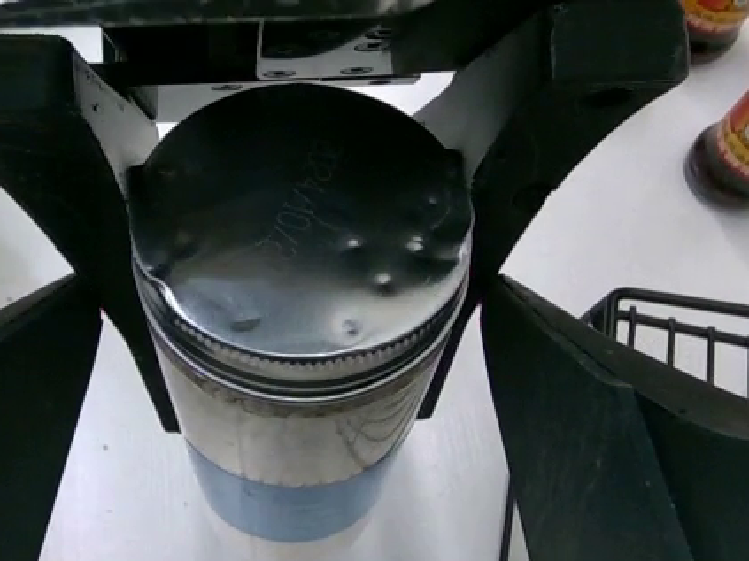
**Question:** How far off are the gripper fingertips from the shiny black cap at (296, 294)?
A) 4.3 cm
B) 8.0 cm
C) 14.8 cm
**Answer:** A

